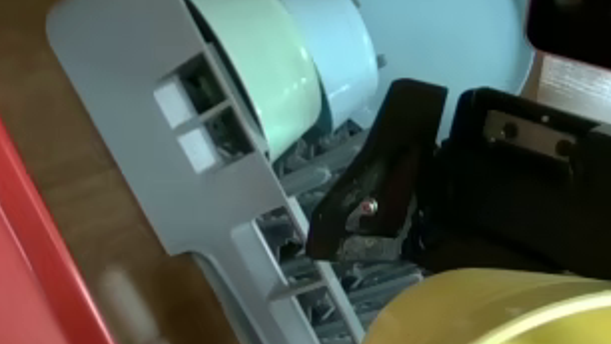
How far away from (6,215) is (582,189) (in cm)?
28.2

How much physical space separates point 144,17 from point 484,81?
1.011 feet

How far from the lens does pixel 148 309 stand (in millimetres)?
392

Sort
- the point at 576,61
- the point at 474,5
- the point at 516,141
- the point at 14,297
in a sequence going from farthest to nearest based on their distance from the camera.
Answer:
the point at 474,5 → the point at 14,297 → the point at 516,141 → the point at 576,61

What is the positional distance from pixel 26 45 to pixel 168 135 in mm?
97

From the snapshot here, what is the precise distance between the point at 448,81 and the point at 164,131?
0.28 meters

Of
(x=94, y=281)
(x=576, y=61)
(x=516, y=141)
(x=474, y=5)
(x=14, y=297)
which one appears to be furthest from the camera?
(x=474, y=5)

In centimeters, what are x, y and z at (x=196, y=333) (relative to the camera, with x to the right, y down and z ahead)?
(-7.0, 10.4, 41.3)

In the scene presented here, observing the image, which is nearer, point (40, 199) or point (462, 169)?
point (462, 169)

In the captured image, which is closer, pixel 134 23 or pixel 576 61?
pixel 576 61

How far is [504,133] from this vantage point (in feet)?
0.71

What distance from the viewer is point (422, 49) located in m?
0.58

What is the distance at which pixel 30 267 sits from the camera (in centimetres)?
34.4

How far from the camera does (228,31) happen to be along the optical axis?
0.35 meters

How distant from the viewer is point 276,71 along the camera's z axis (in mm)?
363

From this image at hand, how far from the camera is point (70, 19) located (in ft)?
1.31

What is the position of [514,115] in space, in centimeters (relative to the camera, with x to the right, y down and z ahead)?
(7.0, -1.9, 21.6)

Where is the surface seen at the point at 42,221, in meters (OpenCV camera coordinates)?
(-0.136, 0.026, 0.344)

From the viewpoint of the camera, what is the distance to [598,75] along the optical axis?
0.20 meters

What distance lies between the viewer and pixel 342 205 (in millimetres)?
189

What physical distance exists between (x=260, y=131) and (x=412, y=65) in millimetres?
255

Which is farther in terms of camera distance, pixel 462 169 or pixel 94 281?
pixel 94 281

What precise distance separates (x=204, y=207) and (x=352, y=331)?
115 mm
